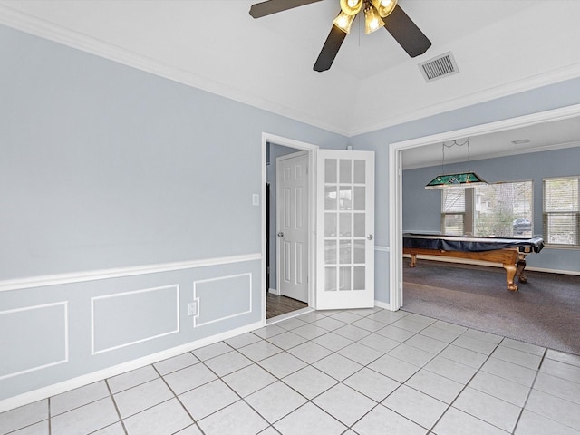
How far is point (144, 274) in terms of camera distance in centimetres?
245

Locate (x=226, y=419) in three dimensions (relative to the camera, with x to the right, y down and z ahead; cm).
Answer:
(-39, 123, 180)

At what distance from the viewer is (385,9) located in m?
1.74

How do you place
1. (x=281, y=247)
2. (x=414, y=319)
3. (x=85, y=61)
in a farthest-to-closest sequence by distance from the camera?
(x=281, y=247) > (x=414, y=319) > (x=85, y=61)

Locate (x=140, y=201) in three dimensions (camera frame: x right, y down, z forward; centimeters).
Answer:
(-123, -13, 244)

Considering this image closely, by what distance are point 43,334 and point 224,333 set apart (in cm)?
144

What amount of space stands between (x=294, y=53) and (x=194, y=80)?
3.39 ft

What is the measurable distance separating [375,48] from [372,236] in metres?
2.17

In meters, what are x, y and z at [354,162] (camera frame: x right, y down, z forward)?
(0.85, -0.72, 3.89)

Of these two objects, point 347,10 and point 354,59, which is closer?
point 347,10

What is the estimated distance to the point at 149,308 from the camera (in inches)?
97.9

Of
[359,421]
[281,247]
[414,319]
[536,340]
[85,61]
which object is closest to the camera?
[359,421]

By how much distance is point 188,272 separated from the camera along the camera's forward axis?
2.71 metres

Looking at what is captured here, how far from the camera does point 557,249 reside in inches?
244

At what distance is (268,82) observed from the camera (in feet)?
10.2

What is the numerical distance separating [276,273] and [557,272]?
6.03 metres

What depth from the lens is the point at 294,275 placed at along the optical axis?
4324 millimetres

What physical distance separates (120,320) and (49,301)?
489 millimetres

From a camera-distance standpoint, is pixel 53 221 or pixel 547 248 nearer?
pixel 53 221

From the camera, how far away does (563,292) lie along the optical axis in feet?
15.5

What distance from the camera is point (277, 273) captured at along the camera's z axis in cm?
455

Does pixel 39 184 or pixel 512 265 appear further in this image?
pixel 512 265

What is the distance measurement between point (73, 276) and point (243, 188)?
5.33ft
